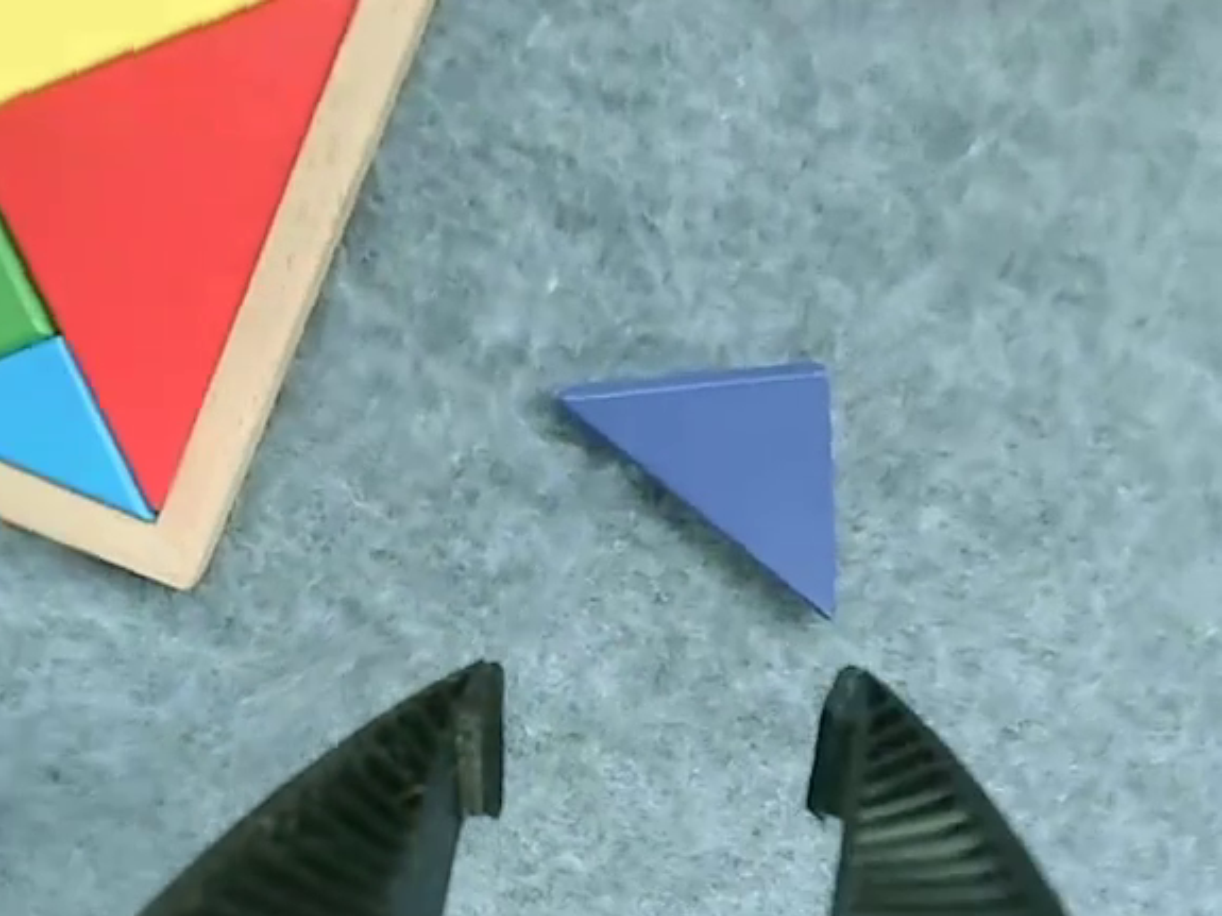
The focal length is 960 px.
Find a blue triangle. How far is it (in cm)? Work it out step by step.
Pixel: (734, 440)
Opposite edges: (693, 507), (809, 361)
Size in pixels = √((809 − 693)² + (507 − 361)²) = 186 px
Actual size ≈ 3.3 cm
Depth = focal length × actual size ÷ size in pixels = 960 × 3.3 ÷ 186 = 17.0 cm
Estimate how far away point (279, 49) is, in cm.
15.0
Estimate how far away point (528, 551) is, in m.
0.18
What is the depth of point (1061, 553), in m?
0.18
